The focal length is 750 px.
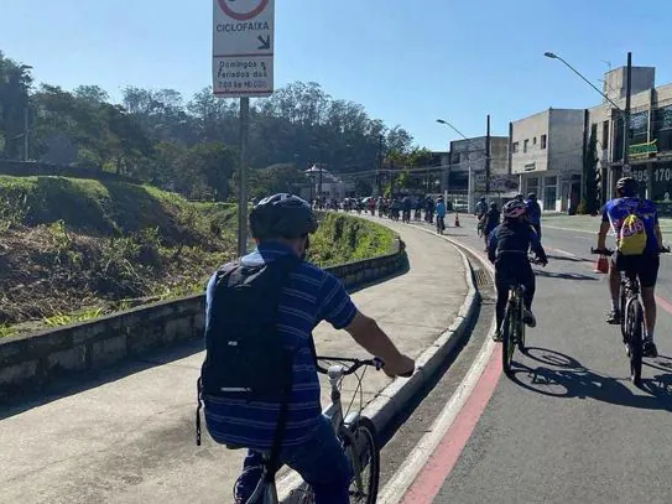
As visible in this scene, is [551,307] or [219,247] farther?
[219,247]

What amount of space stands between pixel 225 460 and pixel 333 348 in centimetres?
347

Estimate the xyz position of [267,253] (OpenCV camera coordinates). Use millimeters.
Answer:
(-250, 5, 2729)

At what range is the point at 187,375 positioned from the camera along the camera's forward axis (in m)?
6.68

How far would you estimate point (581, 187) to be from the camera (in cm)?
6047

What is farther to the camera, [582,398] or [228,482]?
[582,398]

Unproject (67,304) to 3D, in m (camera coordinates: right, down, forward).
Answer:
(-5.32, 1.03, 14.68)

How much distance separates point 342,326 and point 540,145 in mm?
65616

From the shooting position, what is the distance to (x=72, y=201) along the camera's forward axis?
73.8 ft

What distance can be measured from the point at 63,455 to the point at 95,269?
13168 mm

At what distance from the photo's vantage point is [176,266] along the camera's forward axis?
70.6 ft

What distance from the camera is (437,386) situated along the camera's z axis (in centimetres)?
704

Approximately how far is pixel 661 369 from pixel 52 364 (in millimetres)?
5740

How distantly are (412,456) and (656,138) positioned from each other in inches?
1934

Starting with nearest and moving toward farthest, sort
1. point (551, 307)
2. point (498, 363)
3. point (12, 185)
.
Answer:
point (498, 363) < point (551, 307) < point (12, 185)

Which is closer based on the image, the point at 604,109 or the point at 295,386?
the point at 295,386

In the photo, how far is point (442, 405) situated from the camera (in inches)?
251

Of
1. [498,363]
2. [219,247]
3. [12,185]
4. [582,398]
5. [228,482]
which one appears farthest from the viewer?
[219,247]

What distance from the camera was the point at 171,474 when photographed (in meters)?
4.42

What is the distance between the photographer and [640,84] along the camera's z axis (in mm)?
59127

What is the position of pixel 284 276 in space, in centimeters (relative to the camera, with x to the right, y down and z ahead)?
(-18, 9, 260)

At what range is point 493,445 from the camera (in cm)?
530

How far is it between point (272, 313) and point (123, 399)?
3785 millimetres
